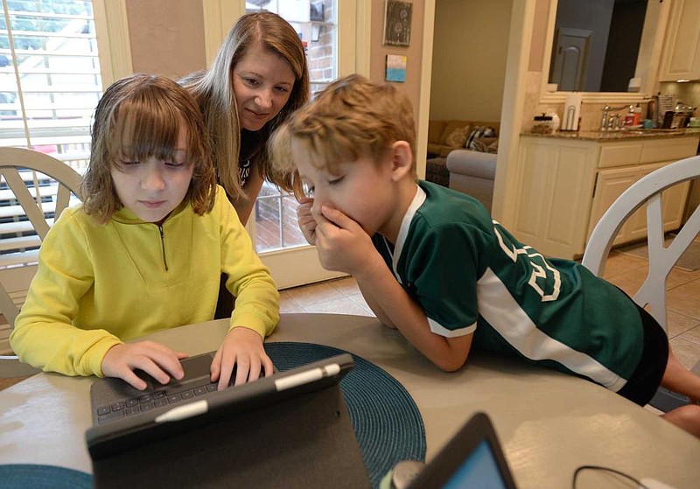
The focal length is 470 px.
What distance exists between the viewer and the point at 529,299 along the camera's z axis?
804 millimetres

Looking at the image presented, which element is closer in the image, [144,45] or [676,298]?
[144,45]

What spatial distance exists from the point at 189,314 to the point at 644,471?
32.7 inches

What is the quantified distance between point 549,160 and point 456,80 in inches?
140

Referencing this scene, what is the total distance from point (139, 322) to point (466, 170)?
3921 millimetres

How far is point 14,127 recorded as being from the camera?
188cm

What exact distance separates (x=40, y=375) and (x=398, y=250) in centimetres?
60

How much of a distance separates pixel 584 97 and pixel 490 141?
1433 mm

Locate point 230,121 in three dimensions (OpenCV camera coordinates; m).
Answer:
(-0.31, -0.32, 1.25)

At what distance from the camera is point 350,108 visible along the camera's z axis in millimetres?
742

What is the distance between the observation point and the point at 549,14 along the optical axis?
3361 millimetres

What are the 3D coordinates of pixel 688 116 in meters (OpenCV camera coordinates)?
(2.94, -1.11, 4.12)

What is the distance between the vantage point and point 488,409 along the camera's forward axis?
2.17ft

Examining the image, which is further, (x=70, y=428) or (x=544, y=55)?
(x=544, y=55)

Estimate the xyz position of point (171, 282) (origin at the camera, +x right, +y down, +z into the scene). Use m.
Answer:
(-0.37, 0.08, 0.98)

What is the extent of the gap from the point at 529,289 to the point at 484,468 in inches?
20.3

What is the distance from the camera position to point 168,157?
852mm

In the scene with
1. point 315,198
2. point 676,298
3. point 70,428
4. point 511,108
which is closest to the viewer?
point 70,428

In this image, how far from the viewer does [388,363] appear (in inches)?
31.0

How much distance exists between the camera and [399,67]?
276 cm

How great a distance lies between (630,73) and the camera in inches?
259

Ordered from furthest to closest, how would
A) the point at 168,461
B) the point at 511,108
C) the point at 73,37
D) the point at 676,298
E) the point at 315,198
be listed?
1. the point at 511,108
2. the point at 676,298
3. the point at 73,37
4. the point at 315,198
5. the point at 168,461
